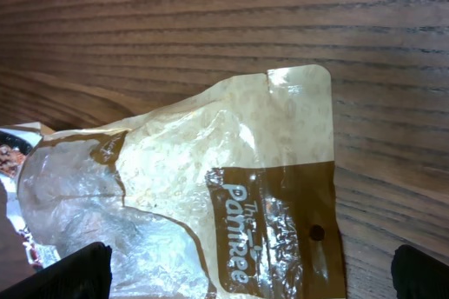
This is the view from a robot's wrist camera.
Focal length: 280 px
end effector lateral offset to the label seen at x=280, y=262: right by 1.1 centimeters
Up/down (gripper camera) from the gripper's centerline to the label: down
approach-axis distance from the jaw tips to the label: 3.3 centimeters
